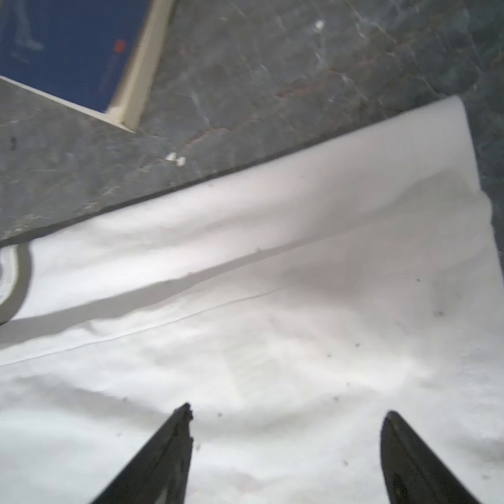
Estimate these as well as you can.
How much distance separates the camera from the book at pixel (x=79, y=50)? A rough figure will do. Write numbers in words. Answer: Eighteen centimetres.
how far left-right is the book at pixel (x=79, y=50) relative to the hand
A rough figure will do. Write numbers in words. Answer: Twelve centimetres left.
